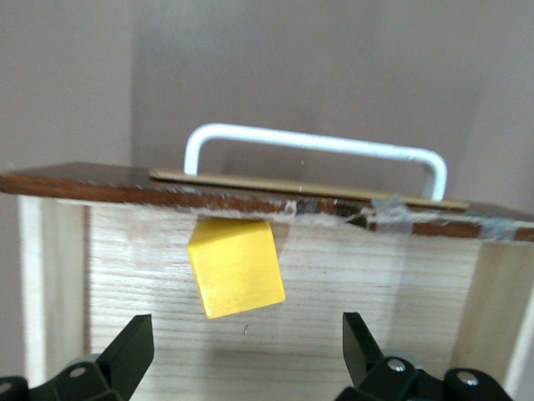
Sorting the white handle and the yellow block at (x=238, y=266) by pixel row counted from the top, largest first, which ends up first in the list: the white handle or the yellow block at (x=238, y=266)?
the yellow block

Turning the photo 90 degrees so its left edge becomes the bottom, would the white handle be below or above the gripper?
above

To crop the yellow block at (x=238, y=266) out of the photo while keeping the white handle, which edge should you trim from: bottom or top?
bottom

